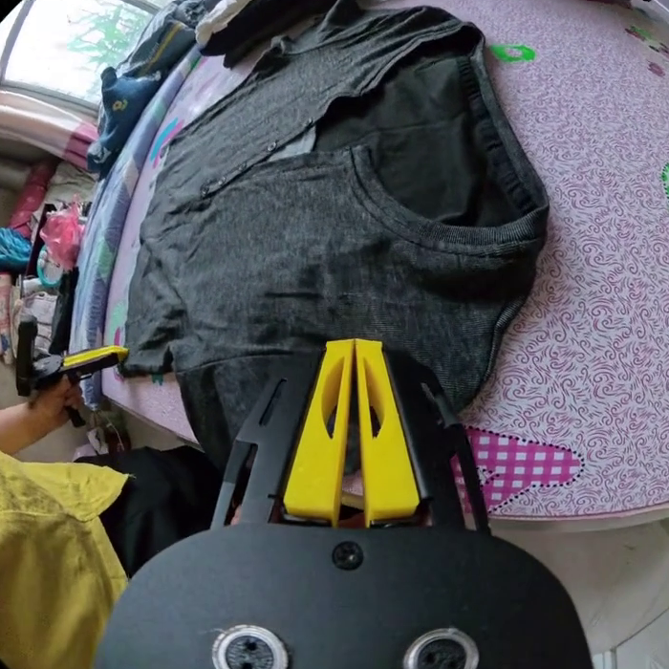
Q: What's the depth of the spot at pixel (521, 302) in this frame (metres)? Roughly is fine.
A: 0.12 m.
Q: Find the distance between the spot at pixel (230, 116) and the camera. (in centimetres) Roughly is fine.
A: 32 cm.
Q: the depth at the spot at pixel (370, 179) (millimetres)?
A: 173 mm.
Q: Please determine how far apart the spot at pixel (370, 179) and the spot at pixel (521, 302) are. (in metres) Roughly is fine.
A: 0.13 m.
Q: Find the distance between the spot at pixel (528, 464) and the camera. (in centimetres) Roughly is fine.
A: 11 cm.
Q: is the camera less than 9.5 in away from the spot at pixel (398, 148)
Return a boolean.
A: True
